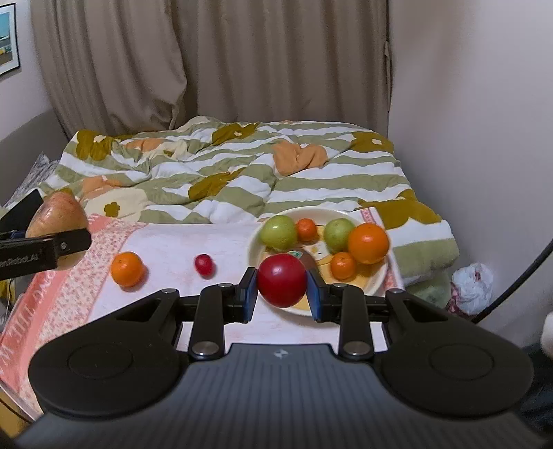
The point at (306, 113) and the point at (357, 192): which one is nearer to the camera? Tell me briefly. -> The point at (357, 192) is closest.
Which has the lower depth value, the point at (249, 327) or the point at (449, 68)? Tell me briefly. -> the point at (249, 327)
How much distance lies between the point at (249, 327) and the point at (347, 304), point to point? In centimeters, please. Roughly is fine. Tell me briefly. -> Around 26 cm.
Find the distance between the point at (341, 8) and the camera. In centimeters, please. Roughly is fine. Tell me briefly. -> That's 101 cm.
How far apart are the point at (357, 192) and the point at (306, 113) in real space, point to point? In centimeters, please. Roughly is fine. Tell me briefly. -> Roughly 81 cm in a straight line.
